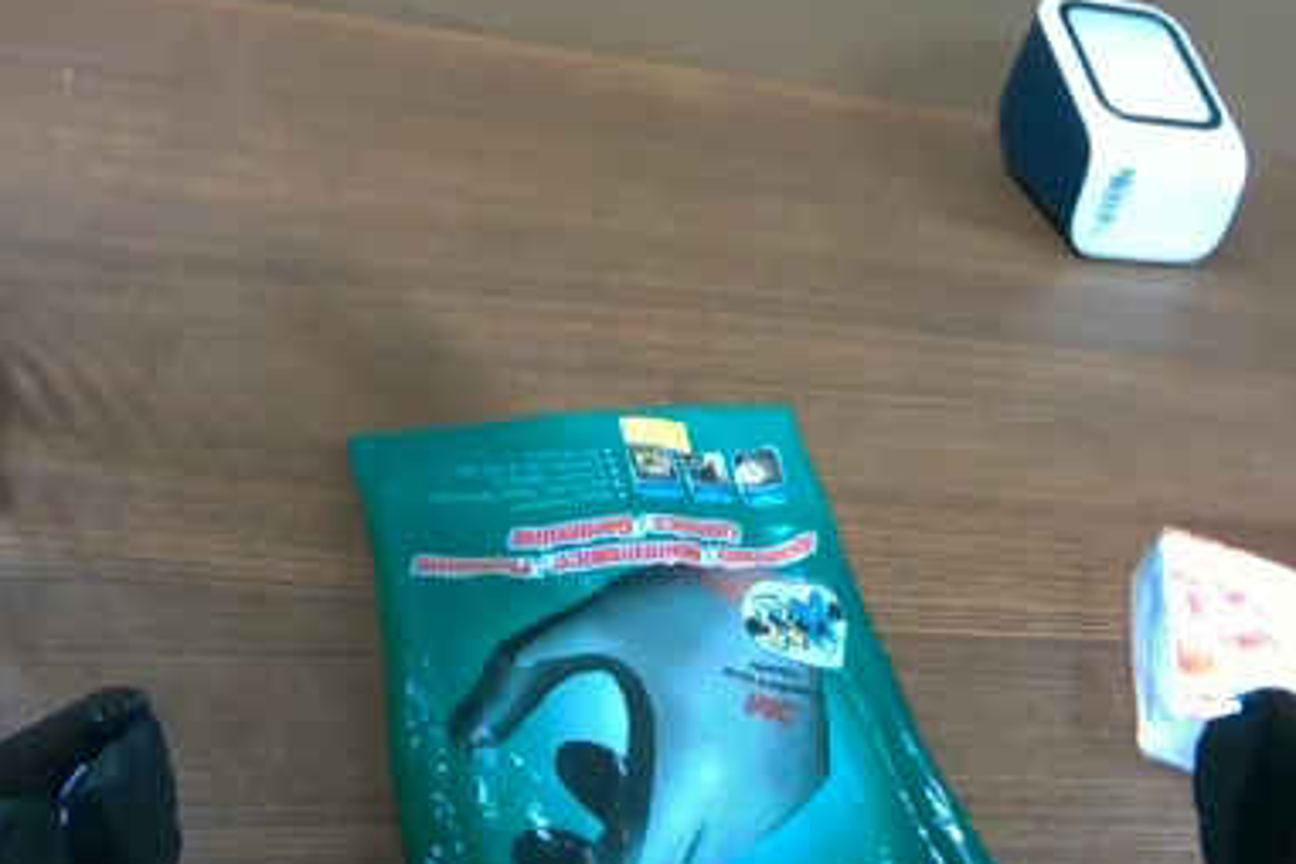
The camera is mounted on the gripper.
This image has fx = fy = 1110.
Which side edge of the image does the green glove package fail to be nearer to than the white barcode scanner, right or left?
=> Right
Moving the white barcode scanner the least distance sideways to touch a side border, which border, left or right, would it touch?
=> Right
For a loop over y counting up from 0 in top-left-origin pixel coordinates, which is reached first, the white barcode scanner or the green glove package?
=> The white barcode scanner
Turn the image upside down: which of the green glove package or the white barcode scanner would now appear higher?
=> The green glove package
